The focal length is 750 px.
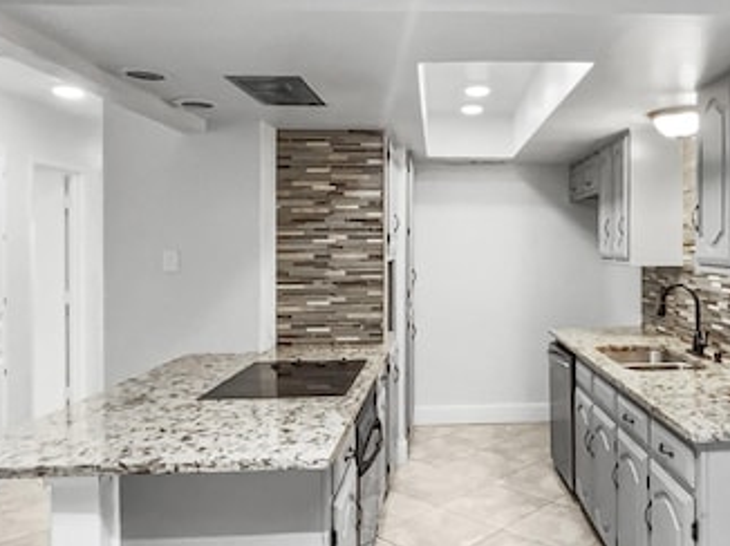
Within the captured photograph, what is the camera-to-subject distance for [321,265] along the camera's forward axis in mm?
4206

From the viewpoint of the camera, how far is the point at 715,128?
2785 millimetres

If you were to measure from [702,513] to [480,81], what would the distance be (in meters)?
3.18

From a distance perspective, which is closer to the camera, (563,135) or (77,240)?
(563,135)

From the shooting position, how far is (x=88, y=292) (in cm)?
646

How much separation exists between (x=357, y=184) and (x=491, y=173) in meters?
2.39

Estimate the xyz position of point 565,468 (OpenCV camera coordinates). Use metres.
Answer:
(1.17, 1.14, 4.19)

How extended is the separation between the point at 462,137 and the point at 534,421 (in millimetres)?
2389

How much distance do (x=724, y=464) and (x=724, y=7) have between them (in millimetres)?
1285

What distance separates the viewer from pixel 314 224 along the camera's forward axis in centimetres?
422

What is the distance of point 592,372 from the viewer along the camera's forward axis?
3.41m

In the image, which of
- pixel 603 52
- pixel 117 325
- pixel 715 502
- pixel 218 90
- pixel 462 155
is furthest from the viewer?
pixel 462 155

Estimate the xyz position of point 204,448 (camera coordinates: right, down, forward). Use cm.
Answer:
(-39, 44, 192)

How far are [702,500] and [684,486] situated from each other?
128mm

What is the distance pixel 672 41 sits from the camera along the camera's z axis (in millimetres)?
2367

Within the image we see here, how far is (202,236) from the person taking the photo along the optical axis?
13.3 ft

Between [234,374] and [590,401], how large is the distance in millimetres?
1645

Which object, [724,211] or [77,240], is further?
[77,240]

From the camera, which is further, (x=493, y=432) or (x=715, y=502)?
(x=493, y=432)

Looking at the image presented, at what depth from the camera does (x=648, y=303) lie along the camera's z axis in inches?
186

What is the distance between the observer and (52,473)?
5.98 ft

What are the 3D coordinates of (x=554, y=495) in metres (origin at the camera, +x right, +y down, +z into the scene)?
(1.10, 1.30, 4.18)

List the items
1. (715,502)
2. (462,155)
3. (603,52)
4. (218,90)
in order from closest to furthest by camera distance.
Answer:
1. (715,502)
2. (603,52)
3. (218,90)
4. (462,155)
